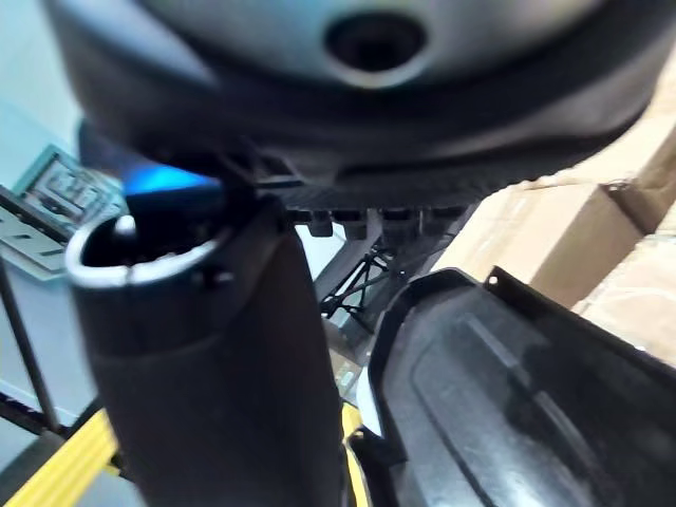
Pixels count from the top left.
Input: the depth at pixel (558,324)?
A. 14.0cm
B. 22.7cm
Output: A.
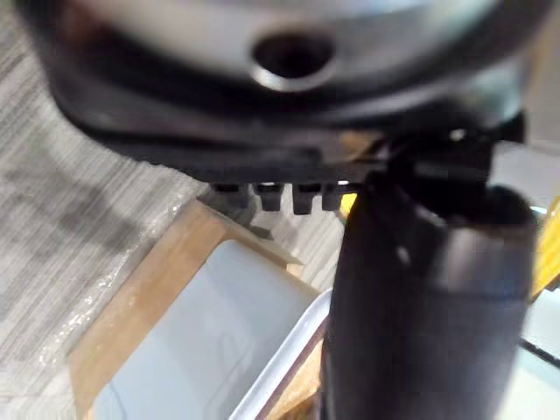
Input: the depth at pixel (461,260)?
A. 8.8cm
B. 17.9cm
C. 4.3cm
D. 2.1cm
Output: C.
